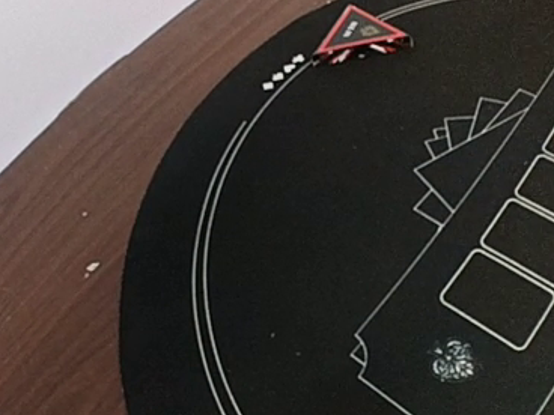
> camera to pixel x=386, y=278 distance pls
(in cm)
23.2 cm.
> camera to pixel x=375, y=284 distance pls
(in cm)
23.2 cm.
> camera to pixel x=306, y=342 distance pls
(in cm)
22.4 cm.
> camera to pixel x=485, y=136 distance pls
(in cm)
26.6 cm.
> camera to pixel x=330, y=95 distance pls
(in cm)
32.1 cm.
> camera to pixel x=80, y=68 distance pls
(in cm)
42.2 cm.
